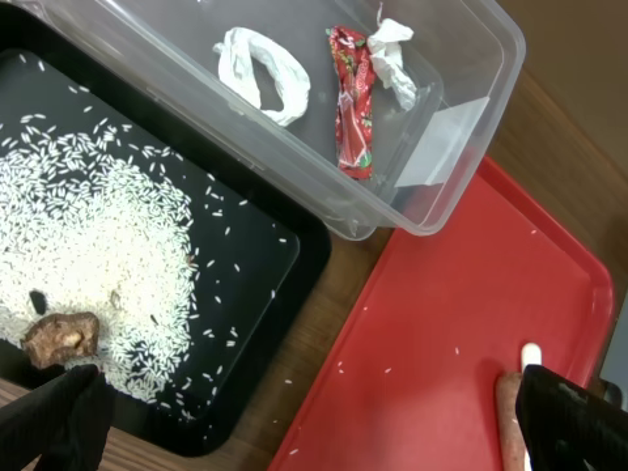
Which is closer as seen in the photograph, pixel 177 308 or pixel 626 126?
pixel 177 308

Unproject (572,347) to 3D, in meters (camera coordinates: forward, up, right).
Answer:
(0.473, -0.126, 0.291)

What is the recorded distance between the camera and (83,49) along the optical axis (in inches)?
10.35

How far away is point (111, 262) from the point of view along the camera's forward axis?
0.29m

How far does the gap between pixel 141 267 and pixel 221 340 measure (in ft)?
0.26

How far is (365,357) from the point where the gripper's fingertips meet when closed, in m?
0.29

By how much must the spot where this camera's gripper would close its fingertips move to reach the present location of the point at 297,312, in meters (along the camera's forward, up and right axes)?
(0.215, -0.022, -0.011)

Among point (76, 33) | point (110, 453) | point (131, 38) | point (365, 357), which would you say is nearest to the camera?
point (131, 38)

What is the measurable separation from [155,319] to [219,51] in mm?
206

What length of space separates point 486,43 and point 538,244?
23.1 centimetres

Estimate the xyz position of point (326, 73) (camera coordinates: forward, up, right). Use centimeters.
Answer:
(36.1, 13.7, 1.1)

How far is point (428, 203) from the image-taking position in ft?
0.98

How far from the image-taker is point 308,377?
13.88 inches

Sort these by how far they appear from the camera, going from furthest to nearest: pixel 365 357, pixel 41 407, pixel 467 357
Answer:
pixel 467 357 → pixel 365 357 → pixel 41 407

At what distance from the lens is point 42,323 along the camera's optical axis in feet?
0.87

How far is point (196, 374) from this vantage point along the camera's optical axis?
12.41 inches

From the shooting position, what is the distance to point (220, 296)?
32.4 cm

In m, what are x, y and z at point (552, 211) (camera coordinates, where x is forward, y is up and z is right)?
(0.472, 0.027, 0.267)

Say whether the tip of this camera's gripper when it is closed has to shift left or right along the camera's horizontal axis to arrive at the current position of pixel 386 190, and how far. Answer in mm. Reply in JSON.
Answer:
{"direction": "right", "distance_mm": 64}

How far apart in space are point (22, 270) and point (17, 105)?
10.9 centimetres

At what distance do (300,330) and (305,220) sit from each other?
9.4 cm

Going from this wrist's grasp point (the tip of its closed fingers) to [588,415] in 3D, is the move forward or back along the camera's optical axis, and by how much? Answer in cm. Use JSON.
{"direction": "back", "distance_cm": 2.4}

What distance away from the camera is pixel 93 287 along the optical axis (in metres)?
0.29

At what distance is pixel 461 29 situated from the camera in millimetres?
332

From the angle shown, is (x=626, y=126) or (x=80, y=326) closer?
(x=80, y=326)

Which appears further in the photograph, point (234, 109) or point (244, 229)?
point (244, 229)

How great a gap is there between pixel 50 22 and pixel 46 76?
0.113 feet
